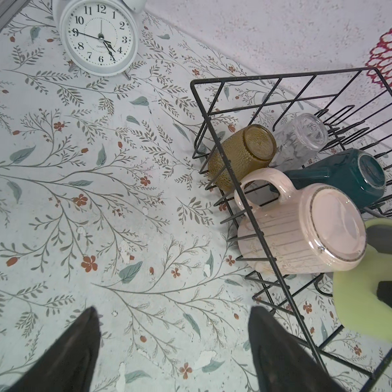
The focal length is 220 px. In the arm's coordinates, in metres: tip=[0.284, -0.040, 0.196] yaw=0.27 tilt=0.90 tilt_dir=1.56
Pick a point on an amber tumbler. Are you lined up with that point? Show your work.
Amber tumbler: at (242, 153)
Going straight down, the gripper lands at: (130, 299)
Error right in the picture: about 0.110 m
Error up in the picture: about 0.152 m
Picture right, in the arm's axes = (cos(yaw), sin(yaw)) = (cos(0.27), sin(0.27)) = (0.964, 0.267)
Picture up, in the arm's axes = (-sin(yaw), cos(yaw)) = (-0.267, 0.964)
Move = error right * picture right + error up * picture up = 0.110 * (0.964, 0.267) + 0.152 * (-0.267, 0.964) = (0.065, 0.176) m
Goal = tip + move = (0.284, -0.040) + (0.065, 0.176) = (0.349, 0.136) m
Length of the move = sqrt(0.065^2 + 0.176^2) = 0.188 m
Lined up (within 0.02 m)? 0.188 >= 0.02, so no
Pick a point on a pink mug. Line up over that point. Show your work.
Pink mug: at (306, 233)
Going straight down, the gripper lands at: (130, 299)
Error right in the picture: about 0.143 m
Error up in the picture: about 0.054 m
Picture right, in the arm's axes = (cos(yaw), sin(yaw)) = (cos(0.27), sin(0.27)) = (0.964, 0.267)
Picture up, in the arm's axes = (-sin(yaw), cos(yaw)) = (-0.267, 0.964)
Move = error right * picture right + error up * picture up = 0.143 * (0.964, 0.267) + 0.054 * (-0.267, 0.964) = (0.123, 0.090) m
Goal = tip + move = (0.284, -0.040) + (0.123, 0.090) = (0.407, 0.050) m
Length of the move = sqrt(0.123^2 + 0.090^2) = 0.152 m
Lined up already (within 0.02 m)? 0.152 >= 0.02, so no
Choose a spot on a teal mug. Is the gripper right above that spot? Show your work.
Teal mug: at (350, 176)
Going straight down, the gripper lands at: (130, 299)
Error right in the picture: about 0.234 m
Error up in the picture: about 0.126 m
Picture right, in the arm's axes = (cos(yaw), sin(yaw)) = (cos(0.27), sin(0.27)) = (0.964, 0.267)
Picture up, in the arm's axes = (-sin(yaw), cos(yaw)) = (-0.267, 0.964)
Move = error right * picture right + error up * picture up = 0.234 * (0.964, 0.267) + 0.126 * (-0.267, 0.964) = (0.192, 0.184) m
Goal = tip + move = (0.284, -0.040) + (0.192, 0.184) = (0.476, 0.144) m
Length of the move = sqrt(0.192^2 + 0.184^2) = 0.266 m
Lined up (within 0.02 m)? 0.266 >= 0.02, so no
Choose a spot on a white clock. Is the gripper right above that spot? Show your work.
White clock: at (99, 36)
Going straight down, the gripper lands at: (130, 299)
Error right in the picture: about -0.069 m
Error up in the picture: about 0.297 m
Picture right, in the arm's axes = (cos(yaw), sin(yaw)) = (cos(0.27), sin(0.27)) = (0.964, 0.267)
Picture up, in the arm's axes = (-sin(yaw), cos(yaw)) = (-0.267, 0.964)
Move = error right * picture right + error up * picture up = -0.069 * (0.964, 0.267) + 0.297 * (-0.267, 0.964) = (-0.146, 0.268) m
Goal = tip + move = (0.284, -0.040) + (-0.146, 0.268) = (0.138, 0.228) m
Length of the move = sqrt((-0.146)^2 + 0.268^2) = 0.305 m
Lined up (within 0.02 m)? 0.305 >= 0.02, so no
